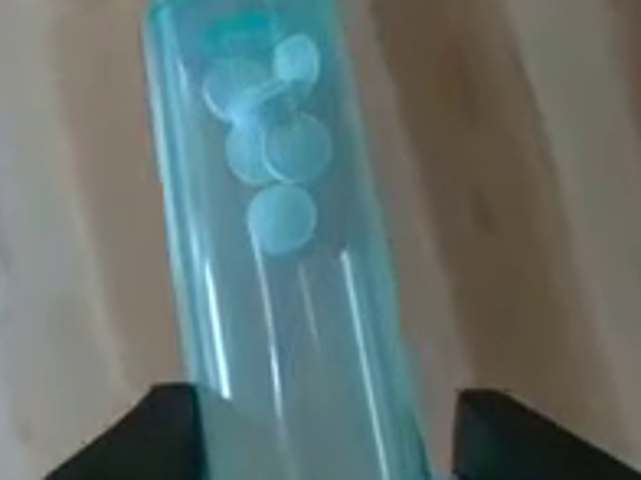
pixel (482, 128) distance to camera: 348 mm
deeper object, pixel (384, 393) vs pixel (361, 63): Pixel (361, 63)
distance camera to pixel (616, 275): 333 mm
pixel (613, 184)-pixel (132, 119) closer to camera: Pixel (613, 184)
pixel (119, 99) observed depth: 407 mm
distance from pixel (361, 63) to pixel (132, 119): 96 mm
